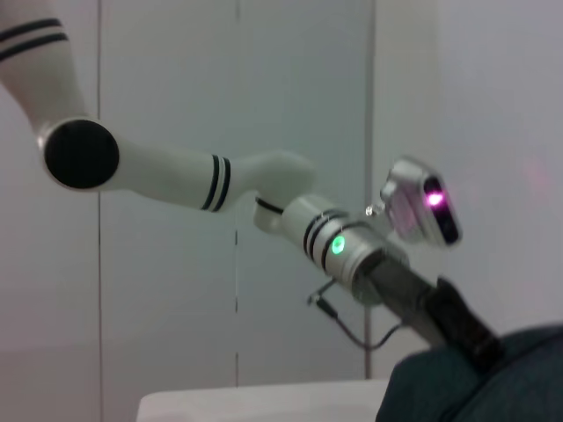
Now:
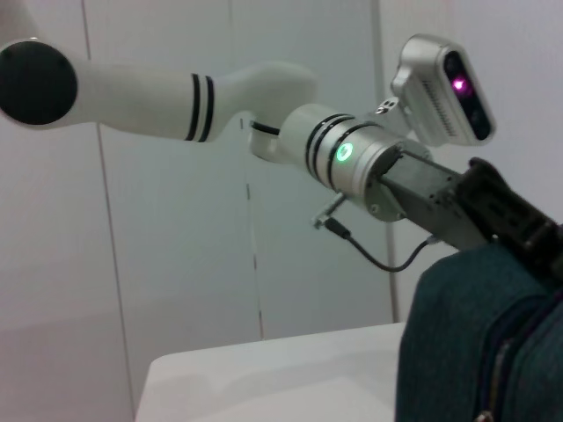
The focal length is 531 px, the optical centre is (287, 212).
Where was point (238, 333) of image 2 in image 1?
[213, 375]
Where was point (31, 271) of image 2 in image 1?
[17, 294]
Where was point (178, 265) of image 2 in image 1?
[162, 302]
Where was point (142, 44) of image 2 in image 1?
[154, 91]
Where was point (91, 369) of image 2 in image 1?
[63, 397]
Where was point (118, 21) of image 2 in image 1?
[134, 68]
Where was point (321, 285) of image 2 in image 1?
[298, 334]
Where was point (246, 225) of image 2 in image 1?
[232, 270]
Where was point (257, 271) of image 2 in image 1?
[238, 315]
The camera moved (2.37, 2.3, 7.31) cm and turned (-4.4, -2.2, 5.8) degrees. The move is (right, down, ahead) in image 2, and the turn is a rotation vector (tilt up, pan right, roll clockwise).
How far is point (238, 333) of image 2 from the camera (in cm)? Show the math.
Same point in image 1: (213, 375)
Lens distortion: small
With the camera's turn undone = (213, 375) rotated by (4.4, 2.2, -5.8) degrees = (249, 336)
Parallax in x = 249 - 238 = 11 px
Pixels from centre = 249 - 287 = -38 px
Depth = (focal length * move right - pixels from centre * move ahead) / parallax = (531 * 2.37 - (-38) * 7.31) / 11 = (1258.47 - (-277.78)) / 11 = 1536.25 / 11 = 139.7 cm
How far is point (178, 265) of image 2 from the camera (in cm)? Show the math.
Same point in image 1: (162, 302)
Lens distortion: small
With the camera's turn undone = (162, 302) rotated by (4.4, 2.2, -5.8) degrees = (192, 271)
Parallax in x = 192 - 178 = 14 px
Pixels from centre = 192 - 287 = -95 px
Depth = (focal length * move right - pixels from centre * move ahead) / parallax = (531 * 2.37 - (-95) * 7.31) / 14 = (1258.47 - (-694.45)) / 14 = 1952.92 / 14 = 139.5 cm
